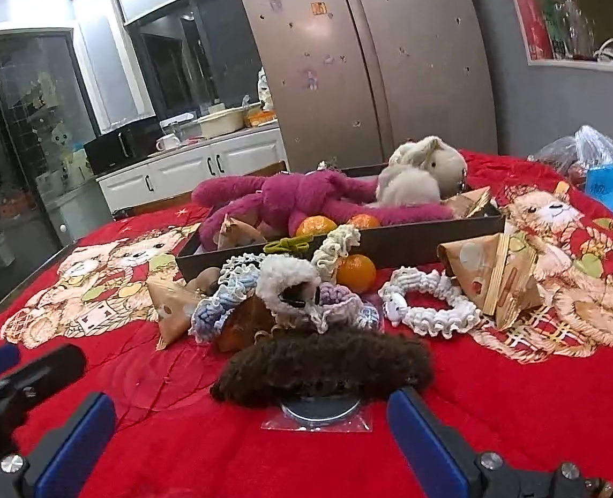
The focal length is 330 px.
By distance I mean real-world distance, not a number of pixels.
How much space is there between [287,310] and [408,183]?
0.195 m

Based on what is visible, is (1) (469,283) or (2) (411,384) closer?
(2) (411,384)

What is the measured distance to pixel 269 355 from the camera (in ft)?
0.550

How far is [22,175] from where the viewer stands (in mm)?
1366

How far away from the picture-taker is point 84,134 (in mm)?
1929

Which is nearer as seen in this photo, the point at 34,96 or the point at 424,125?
the point at 424,125

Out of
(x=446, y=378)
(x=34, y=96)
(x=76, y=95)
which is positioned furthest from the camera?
(x=76, y=95)

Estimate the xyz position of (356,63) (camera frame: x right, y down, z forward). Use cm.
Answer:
(21.2, -70.7, 110.8)

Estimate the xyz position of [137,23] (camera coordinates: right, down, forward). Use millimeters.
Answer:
(-1119, -1736, 1773)

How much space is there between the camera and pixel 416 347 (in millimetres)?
161

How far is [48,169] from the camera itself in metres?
1.579

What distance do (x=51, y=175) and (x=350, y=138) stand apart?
1805 mm

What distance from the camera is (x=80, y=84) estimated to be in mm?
1836

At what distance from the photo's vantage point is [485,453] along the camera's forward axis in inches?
2.63

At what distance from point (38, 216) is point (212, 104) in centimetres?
135.6

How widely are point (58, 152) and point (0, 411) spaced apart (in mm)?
2325

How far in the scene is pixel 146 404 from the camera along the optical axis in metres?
0.186

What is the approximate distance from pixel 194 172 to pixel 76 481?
1.922m

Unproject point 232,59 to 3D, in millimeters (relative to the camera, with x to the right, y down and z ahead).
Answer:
(-433, -1285, 1908)

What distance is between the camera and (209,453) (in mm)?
148

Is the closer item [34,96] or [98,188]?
[34,96]

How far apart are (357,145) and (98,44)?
2.095m

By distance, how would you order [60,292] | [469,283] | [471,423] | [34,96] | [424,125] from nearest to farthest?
[471,423]
[469,283]
[60,292]
[424,125]
[34,96]
